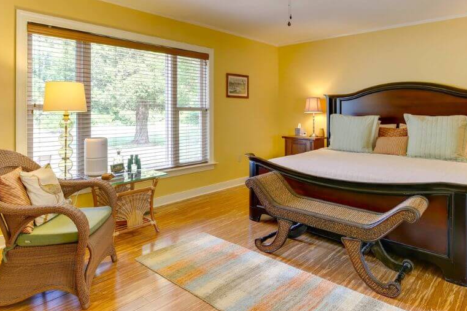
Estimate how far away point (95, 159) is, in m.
2.955
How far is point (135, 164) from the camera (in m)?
3.408
